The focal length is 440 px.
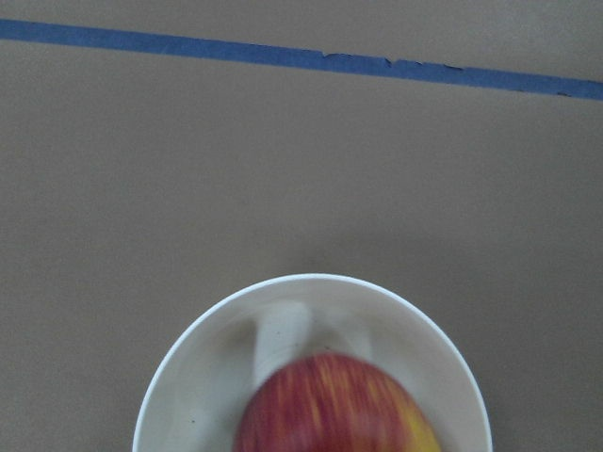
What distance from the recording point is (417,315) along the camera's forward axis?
0.159m

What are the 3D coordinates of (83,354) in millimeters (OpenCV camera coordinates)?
(-94, 54, 188)

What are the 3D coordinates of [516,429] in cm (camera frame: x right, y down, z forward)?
(9.7, 9.1, 19.6)

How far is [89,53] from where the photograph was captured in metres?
0.202

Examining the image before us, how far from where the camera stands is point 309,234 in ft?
0.656

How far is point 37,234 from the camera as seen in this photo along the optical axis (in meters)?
0.192

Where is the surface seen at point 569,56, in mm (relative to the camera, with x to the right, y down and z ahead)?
(135, -86, 219)

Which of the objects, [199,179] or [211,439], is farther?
[199,179]

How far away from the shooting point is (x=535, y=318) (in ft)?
0.665

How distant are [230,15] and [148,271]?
4.98 inches

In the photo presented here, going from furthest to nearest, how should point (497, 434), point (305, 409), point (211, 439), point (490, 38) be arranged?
point (490, 38)
point (497, 434)
point (211, 439)
point (305, 409)

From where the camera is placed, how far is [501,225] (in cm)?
20.7

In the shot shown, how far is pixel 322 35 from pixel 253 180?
7.9cm

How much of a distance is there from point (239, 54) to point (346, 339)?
140 mm

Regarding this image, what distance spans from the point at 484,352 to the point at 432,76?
0.133 meters

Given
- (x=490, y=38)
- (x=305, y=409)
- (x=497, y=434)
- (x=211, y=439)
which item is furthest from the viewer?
(x=490, y=38)

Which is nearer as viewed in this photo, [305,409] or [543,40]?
[305,409]

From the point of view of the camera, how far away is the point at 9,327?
0.613 ft

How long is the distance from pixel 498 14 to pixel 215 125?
0.152 meters

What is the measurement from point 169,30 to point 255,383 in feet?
0.541

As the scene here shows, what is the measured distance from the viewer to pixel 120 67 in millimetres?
202

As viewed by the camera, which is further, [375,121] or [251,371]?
[375,121]

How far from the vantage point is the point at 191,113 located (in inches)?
7.97
